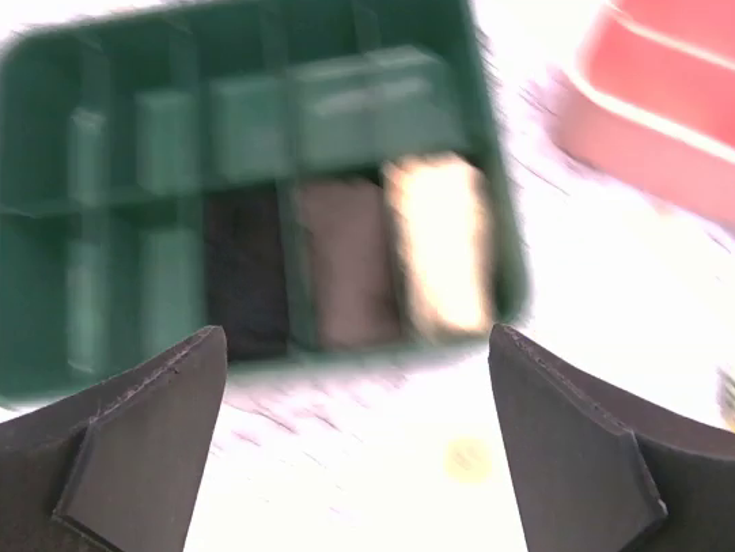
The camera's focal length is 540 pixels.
point (x=727, y=346) depth estimate:
33 centimetres
point (x=362, y=121) depth estimate:
38 centimetres
point (x=496, y=117) depth estimate:
29 centimetres
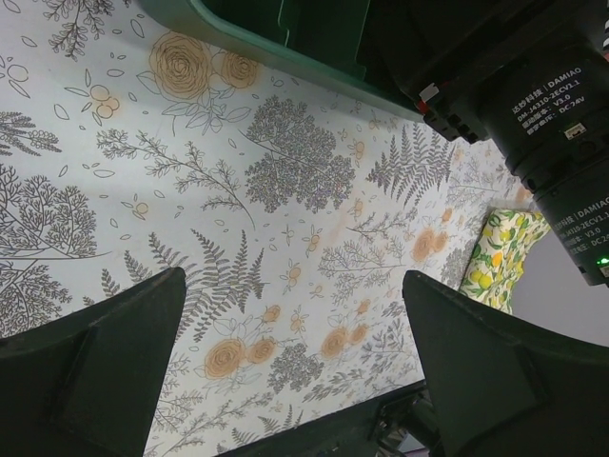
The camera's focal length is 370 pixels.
point (x=390, y=240) depth estimate:
43 centimetres
point (x=271, y=120) depth estimate:
28 centimetres
point (x=380, y=292) depth estimate:
45 centimetres
